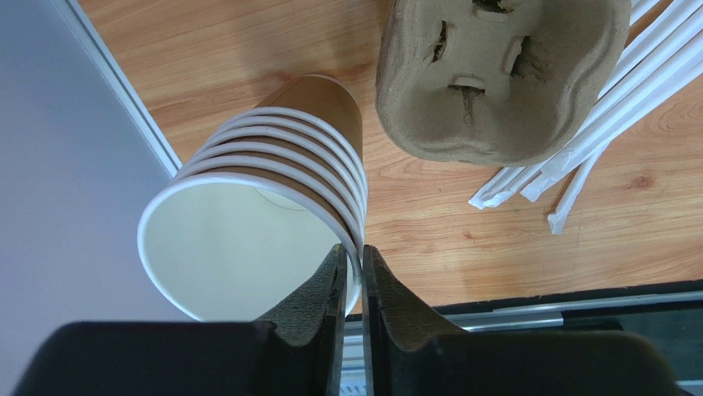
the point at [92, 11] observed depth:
254 mm
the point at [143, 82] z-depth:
279 mm
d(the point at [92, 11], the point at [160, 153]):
140 mm
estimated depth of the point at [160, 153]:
368 mm
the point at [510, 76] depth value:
217 mm
